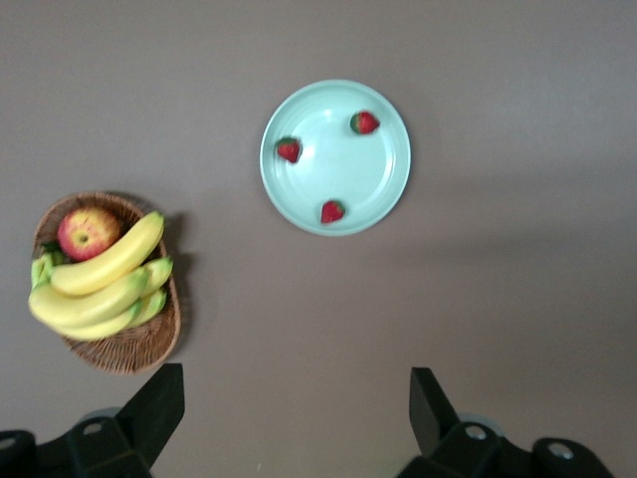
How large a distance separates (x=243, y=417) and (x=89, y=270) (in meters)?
0.330

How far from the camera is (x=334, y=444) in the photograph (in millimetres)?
622

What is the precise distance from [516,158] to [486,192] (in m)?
0.058

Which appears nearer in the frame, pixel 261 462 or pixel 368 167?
pixel 368 167

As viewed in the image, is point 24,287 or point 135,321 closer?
point 135,321

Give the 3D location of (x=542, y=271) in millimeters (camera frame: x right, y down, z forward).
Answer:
(312, 40, 541)

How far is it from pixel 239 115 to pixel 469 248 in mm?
370

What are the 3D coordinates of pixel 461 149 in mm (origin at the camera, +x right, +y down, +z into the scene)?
(188, -125, 516)

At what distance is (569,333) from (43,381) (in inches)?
32.99

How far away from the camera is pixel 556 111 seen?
497 millimetres

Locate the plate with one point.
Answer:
(336, 169)

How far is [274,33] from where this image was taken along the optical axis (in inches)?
19.84

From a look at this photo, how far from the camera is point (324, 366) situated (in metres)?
0.595

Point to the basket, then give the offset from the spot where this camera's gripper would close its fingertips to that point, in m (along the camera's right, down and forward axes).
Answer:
(139,352), offset (-0.273, 0.107, 0.432)

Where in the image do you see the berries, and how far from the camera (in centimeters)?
(289, 150), 50.2 centimeters

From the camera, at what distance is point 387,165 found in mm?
520

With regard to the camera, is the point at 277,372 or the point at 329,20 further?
the point at 277,372

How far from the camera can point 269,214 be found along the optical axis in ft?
1.817

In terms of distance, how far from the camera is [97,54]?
1.722ft

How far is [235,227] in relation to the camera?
56.1 cm
